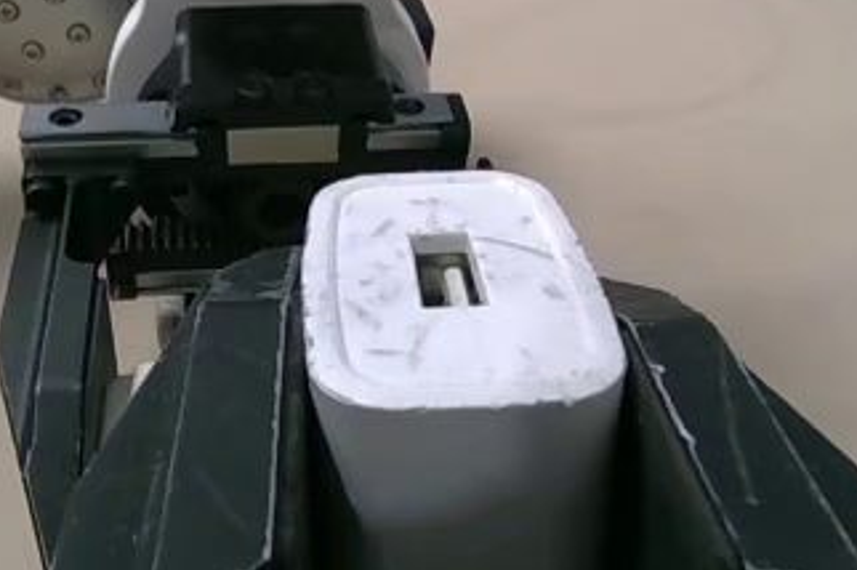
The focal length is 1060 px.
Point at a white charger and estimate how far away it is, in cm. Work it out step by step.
Location: (459, 326)
Endpoints: (344, 494), (604, 478)
Apparent size = sqrt((604 - 344)^2 + (494 - 478)^2) = 260 px
Physical size: about 1.8 cm
Distance from the camera = focal length * physical size / apparent size = 1060 * 1.8 / 260 = 7.3 cm
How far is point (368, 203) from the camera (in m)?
0.09
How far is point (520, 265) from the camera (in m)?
0.08
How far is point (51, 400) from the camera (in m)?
0.13
